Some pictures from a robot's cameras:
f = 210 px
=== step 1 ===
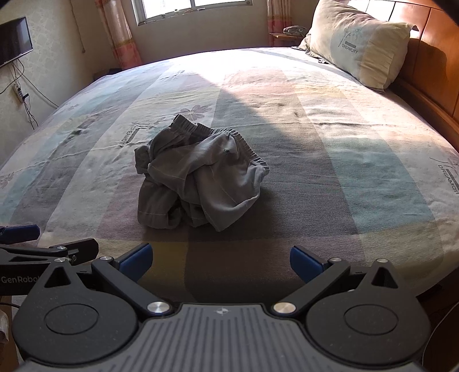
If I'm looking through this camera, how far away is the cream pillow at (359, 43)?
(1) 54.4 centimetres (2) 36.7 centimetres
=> (1)
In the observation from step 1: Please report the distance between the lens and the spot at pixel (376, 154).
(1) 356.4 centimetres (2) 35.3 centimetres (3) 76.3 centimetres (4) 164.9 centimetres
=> (2)
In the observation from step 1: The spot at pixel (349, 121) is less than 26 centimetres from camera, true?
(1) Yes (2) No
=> (2)
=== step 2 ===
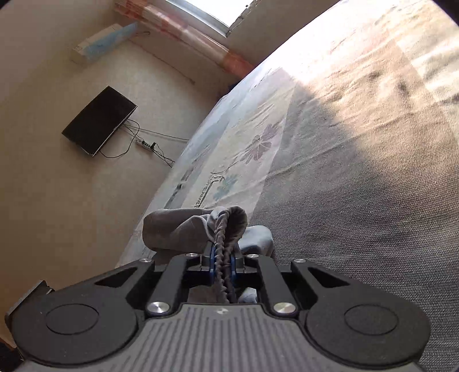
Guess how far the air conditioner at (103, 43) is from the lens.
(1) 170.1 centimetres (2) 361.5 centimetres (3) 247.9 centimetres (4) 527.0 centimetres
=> (1)
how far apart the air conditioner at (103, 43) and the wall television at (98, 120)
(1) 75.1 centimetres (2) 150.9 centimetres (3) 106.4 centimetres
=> (3)
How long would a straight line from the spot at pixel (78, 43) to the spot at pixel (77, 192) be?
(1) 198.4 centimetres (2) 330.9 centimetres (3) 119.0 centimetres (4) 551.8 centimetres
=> (1)
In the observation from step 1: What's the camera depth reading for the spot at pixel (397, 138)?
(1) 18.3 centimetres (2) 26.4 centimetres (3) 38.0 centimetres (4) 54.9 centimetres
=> (3)
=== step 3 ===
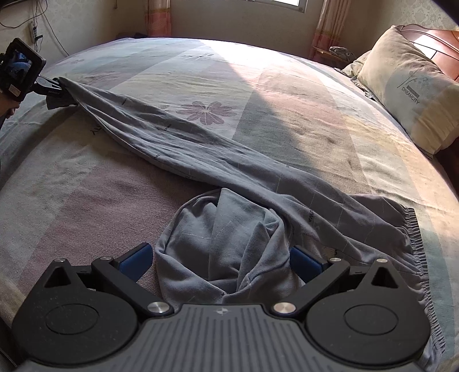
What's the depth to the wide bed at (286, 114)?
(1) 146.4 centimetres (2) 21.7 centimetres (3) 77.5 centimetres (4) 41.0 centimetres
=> (4)
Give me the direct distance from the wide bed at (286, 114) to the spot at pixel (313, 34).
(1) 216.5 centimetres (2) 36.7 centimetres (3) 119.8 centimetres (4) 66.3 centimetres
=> (1)
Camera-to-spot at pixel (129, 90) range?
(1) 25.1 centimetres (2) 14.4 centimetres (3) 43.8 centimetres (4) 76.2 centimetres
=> (3)
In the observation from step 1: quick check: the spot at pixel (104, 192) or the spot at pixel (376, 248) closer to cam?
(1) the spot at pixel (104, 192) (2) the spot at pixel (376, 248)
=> (2)
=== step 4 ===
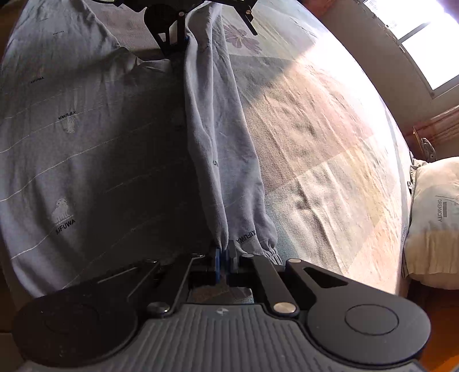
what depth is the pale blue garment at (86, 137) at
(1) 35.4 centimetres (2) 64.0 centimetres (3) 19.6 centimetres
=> (3)
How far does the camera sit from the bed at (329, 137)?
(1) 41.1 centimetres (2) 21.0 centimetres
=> (1)
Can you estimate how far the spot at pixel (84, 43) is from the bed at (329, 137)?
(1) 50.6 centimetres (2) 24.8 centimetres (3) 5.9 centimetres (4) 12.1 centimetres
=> (1)
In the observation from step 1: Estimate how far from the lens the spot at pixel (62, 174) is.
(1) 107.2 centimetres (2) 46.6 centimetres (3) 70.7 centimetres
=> (2)
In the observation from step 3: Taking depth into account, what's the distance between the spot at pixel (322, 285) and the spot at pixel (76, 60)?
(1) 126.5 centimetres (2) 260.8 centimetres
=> (1)
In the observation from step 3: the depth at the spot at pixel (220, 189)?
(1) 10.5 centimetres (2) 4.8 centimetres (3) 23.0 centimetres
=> (3)
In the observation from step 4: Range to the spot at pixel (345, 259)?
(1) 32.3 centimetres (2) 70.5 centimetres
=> (1)
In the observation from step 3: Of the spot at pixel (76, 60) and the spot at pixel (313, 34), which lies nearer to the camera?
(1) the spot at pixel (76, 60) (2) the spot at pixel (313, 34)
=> (1)
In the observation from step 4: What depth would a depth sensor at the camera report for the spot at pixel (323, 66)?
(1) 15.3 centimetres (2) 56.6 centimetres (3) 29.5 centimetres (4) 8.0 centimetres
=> (2)
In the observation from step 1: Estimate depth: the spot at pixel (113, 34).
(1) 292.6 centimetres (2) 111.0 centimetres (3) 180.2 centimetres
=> (3)
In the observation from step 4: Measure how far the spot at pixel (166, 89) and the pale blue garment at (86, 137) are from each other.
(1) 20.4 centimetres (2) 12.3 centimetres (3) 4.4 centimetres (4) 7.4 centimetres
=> (2)
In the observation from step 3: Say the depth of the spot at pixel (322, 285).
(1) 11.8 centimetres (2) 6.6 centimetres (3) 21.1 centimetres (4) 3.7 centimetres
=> (2)
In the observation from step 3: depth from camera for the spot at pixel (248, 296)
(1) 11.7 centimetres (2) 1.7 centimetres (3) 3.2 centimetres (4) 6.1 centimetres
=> (1)
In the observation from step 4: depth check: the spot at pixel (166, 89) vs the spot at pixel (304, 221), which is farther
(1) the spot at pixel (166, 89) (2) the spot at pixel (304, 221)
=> (2)
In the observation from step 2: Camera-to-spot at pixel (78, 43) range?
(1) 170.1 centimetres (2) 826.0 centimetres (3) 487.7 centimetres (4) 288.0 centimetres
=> (1)
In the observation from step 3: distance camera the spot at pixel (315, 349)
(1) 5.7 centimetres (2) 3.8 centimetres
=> (2)
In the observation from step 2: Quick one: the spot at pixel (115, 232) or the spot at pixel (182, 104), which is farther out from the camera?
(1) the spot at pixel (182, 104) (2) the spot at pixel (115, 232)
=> (1)
